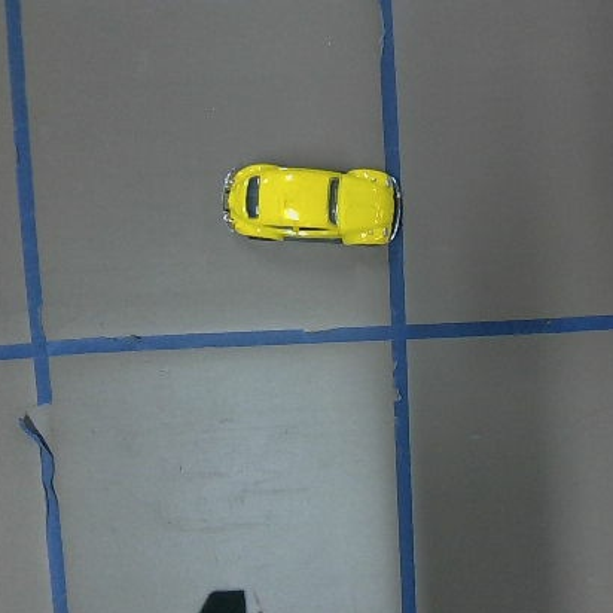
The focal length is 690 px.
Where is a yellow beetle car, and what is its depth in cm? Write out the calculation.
Position in the image: (270, 201)
Edges: (224, 199), (399, 209)
Apparent size = sqrt((399 - 224)**2 + (209 - 199)**2) = 175 px
Real size ~ 11.2 cm
Distance from the camera = focal length * real size / apparent size = 690 * 11.2 / 175 = 44.2 cm
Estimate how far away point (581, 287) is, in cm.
46.4
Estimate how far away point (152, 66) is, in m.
0.446
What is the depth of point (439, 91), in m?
0.451
